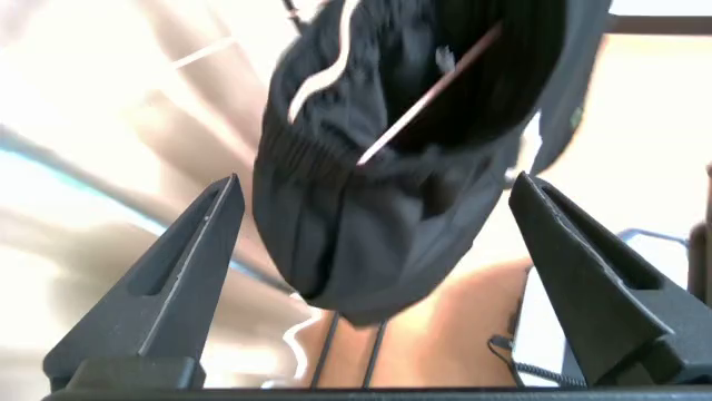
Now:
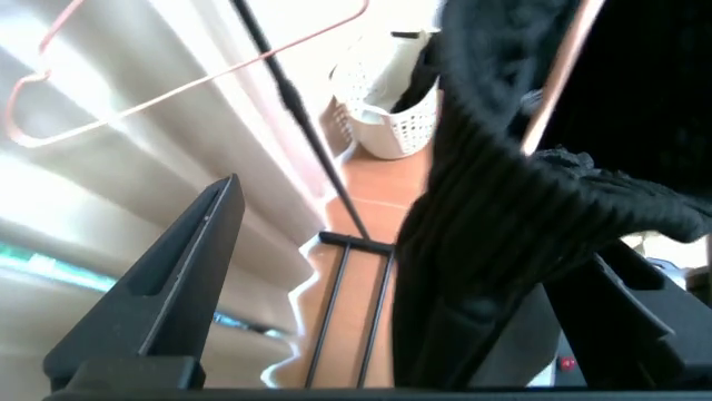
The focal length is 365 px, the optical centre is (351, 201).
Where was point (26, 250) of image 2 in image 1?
[80, 182]
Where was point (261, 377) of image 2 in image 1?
[284, 337]
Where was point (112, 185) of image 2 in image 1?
[151, 134]
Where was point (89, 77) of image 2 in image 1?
[133, 31]
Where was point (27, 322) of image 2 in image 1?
[80, 247]
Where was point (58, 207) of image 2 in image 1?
[106, 148]
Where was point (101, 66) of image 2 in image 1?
[143, 22]
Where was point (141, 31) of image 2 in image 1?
out of view
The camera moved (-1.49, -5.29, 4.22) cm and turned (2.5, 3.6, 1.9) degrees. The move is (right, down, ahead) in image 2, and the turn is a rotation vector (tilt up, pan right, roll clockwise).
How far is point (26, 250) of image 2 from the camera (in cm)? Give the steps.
Same point in image 1: (80, 182)
Lens distortion: small
Corrected for the turn = (80, 182) rotated by (-2.5, -3.6, -1.9) degrees = (43, 207)
Parallax in y = 207 - 250 = -43 px
Pixels from centre = 207 - 201 = 6 px
Depth = (focal length × move down - pixels from centre × move ahead) / parallax = (365 × (-5.29) - 6 × 4.22) / (-43) = (-1930.85 - 25.32) / (-43) = -1956.17 / (-43) = 45.5 cm
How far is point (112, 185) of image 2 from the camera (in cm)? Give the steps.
Same point in image 1: (151, 134)
Lens distortion: small
Corrected for the turn = (151, 134) rotated by (-2.5, -3.6, -1.9) degrees = (120, 155)
Parallax in y = 155 - 185 = -30 px
Pixels from centre = 155 - 201 = -46 px
Depth = (focal length × move down - pixels from centre × move ahead) / parallax = (365 × (-5.29) - (-46) × 4.22) / (-30) = (-1930.85 - (-194.12)) / (-30) = -1736.73 / (-30) = 57.9 cm
